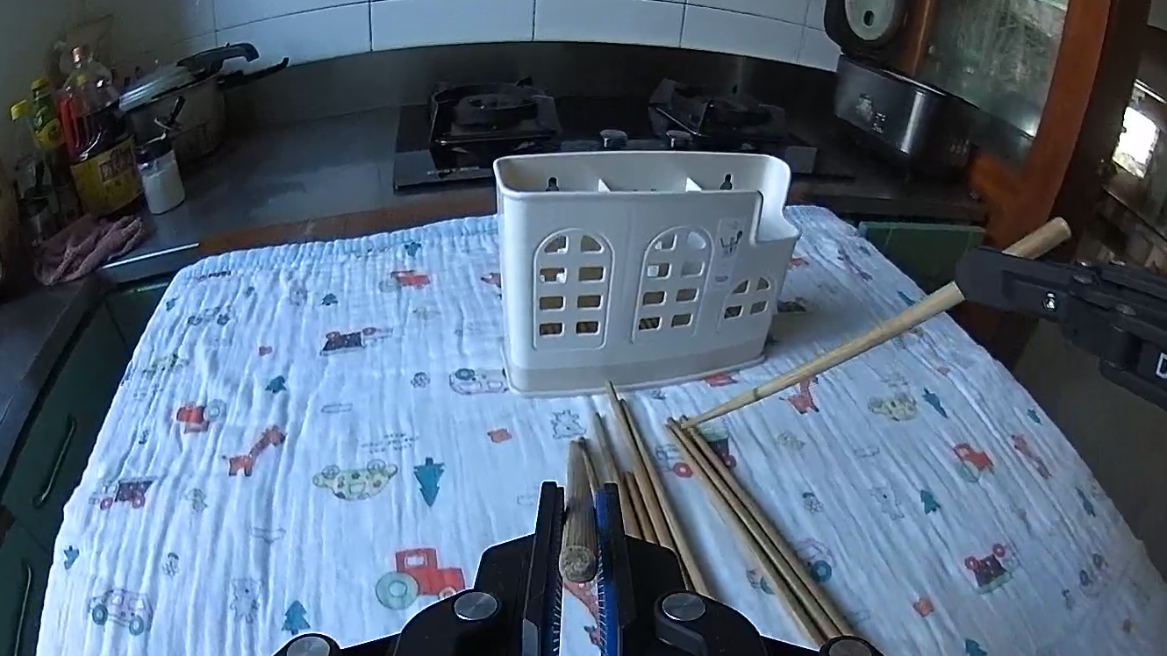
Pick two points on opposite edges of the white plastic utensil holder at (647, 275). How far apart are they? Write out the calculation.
Real size ≈ 15.6 cm
Edge pixels: (644, 152), (657, 386)
Size in pixels = √((657 − 644)² + (386 − 152)²) = 234 px
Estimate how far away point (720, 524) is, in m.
0.285
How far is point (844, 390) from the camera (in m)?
0.373
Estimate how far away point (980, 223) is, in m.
0.882
